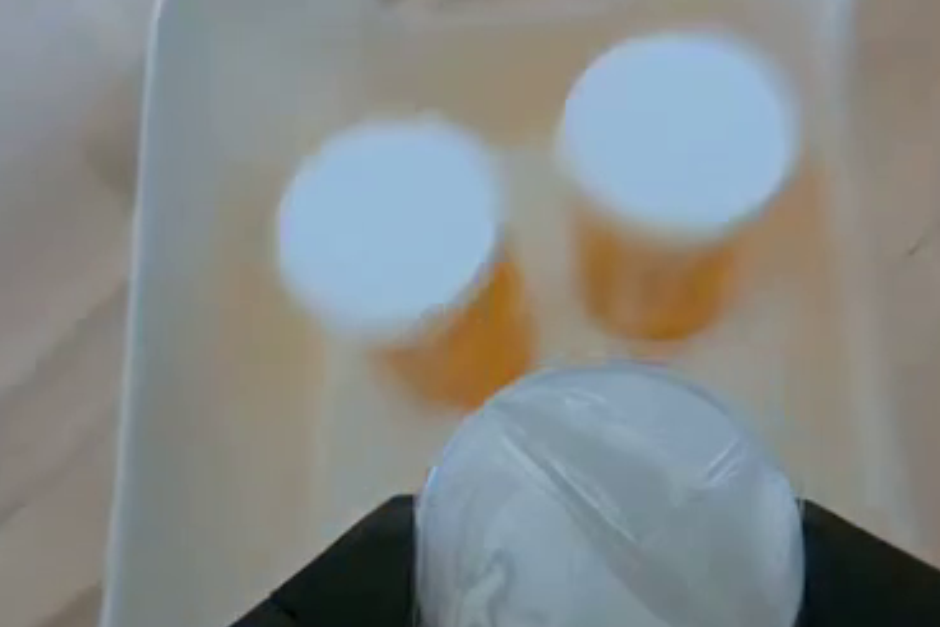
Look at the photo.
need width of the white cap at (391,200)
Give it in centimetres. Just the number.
4.3
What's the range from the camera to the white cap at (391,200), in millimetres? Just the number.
158
